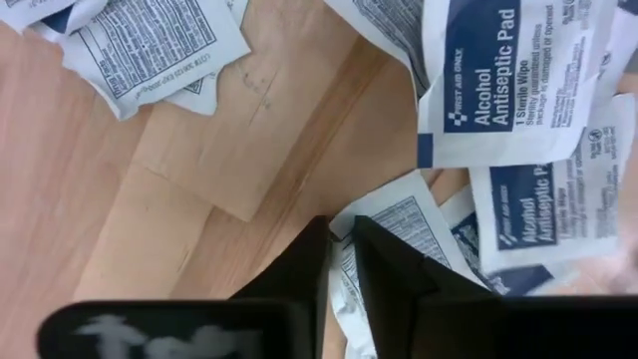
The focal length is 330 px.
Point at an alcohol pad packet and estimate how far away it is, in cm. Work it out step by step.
Pixel: (514, 50)
Edges: (432, 83), (595, 83)
Size in the image = 595 − 432 = 163 px
Actual size ≈ 4.6 cm
Depth = focal length × actual size ÷ size in the image = 330 × 4.6 ÷ 163 = 9.3 cm
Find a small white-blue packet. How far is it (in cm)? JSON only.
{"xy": [528, 280], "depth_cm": 11.4}
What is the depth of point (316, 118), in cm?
10.1
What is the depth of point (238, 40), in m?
0.09
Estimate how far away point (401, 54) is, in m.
0.09
